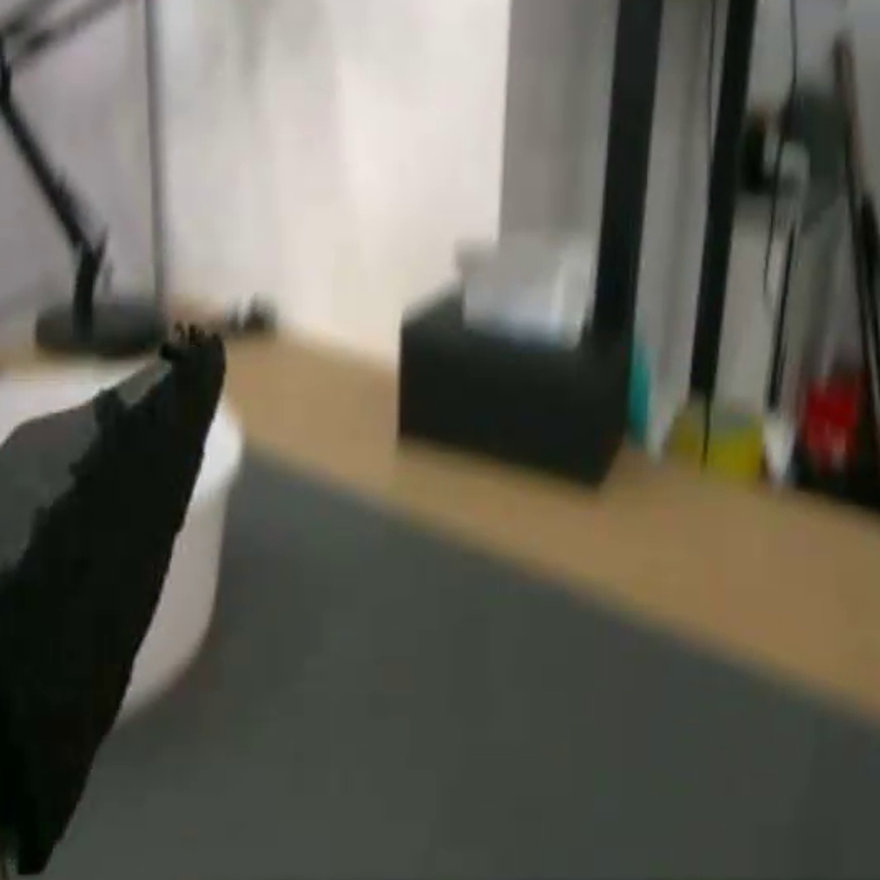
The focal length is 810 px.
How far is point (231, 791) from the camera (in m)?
0.418
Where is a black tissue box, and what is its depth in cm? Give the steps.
Position in the image: (497, 395)
Edges: (402, 357), (626, 415)
Span in the image = sqrt((626 - 402)^2 + (415 - 357)^2) = 231 px
True span ≈ 21.4 cm
Distance from the camera = focal length * true span / span in the image = 810 * 21.4 / 231 = 75.0 cm
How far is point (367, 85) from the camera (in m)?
0.947
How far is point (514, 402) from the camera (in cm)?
74.5
